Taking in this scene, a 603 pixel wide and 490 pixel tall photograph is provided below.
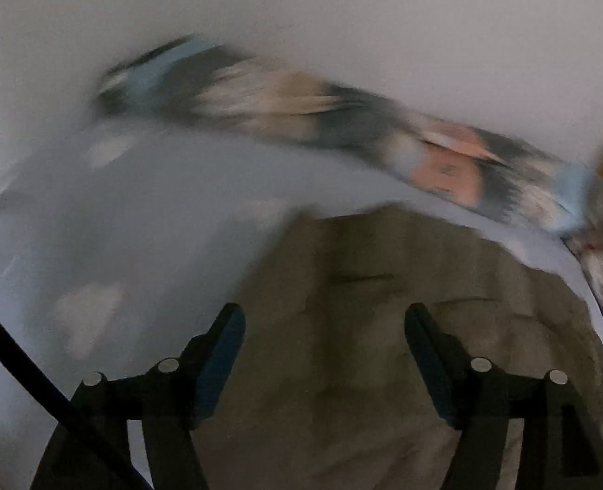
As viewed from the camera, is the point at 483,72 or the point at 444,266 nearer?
the point at 444,266

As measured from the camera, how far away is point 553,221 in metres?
0.595

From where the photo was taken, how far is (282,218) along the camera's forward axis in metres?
0.456

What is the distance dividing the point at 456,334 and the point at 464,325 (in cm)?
1.3

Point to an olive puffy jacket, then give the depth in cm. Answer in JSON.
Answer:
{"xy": [373, 340], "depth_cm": 21.2}

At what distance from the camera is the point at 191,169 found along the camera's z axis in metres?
0.502

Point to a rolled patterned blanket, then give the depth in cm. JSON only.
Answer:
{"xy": [373, 126], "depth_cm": 62.0}

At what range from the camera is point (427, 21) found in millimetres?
729

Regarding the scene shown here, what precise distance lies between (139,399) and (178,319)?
24.7 centimetres

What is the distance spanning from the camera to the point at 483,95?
84.7 cm

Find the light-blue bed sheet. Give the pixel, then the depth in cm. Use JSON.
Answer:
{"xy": [141, 210], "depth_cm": 39.6}

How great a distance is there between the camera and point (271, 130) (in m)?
0.640

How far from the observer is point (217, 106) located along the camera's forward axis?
60.8 centimetres

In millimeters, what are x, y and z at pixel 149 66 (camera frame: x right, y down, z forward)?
(-431, -477, 587)

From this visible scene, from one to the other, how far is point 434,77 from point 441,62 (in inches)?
2.92

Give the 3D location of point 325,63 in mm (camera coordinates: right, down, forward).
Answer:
(80, -690, 931)

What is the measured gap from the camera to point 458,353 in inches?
2.95

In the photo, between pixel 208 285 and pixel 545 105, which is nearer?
pixel 208 285

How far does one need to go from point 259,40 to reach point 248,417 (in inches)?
46.73

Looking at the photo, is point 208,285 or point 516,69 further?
point 516,69
